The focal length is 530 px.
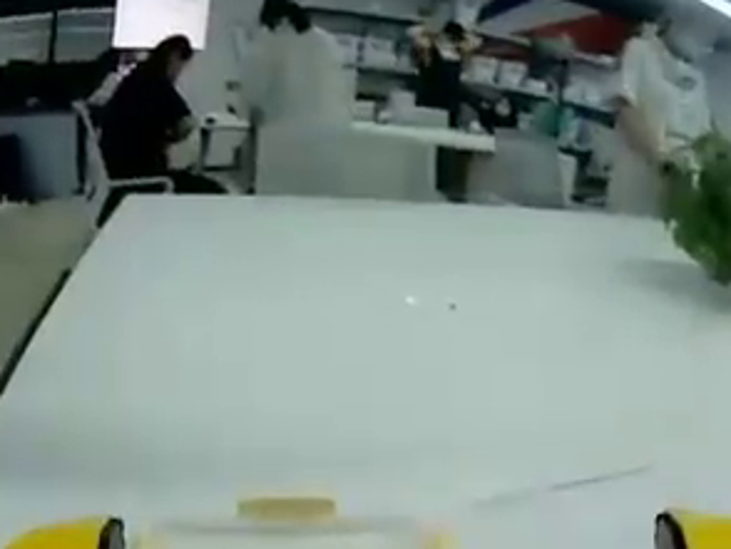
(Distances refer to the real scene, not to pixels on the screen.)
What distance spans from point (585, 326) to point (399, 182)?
0.723 metres

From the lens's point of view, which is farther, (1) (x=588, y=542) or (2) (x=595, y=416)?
(2) (x=595, y=416)

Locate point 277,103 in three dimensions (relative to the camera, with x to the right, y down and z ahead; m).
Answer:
(-0.413, -0.791, 2.331)

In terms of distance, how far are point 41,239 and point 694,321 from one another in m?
3.787

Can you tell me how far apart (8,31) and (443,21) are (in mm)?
4488

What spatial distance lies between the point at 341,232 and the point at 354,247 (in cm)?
8.8

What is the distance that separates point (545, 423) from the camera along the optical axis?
0.444m

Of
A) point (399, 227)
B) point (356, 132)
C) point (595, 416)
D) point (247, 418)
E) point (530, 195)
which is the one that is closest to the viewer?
point (247, 418)

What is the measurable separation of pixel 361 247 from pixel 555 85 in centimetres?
420.0

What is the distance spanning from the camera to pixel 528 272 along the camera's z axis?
841 mm

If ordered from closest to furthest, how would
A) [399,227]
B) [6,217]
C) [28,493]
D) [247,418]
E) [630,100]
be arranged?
[28,493] < [247,418] < [399,227] < [630,100] < [6,217]

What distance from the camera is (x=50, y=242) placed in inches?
125.31

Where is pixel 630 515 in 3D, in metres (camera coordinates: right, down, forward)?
(0.197, 0.182, 0.331)

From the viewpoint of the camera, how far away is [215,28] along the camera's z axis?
442.6 centimetres

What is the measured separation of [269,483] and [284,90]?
221.5cm

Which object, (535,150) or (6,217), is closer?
(535,150)

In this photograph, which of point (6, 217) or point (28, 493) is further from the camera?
point (6, 217)

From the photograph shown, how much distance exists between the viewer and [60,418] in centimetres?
37.4

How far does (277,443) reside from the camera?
39.2 centimetres

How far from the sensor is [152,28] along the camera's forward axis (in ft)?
8.246

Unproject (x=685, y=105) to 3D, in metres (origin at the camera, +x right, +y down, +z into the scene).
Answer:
(1.116, -0.600, 1.542)

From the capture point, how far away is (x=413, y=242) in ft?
3.090

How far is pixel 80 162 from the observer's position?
12.735ft
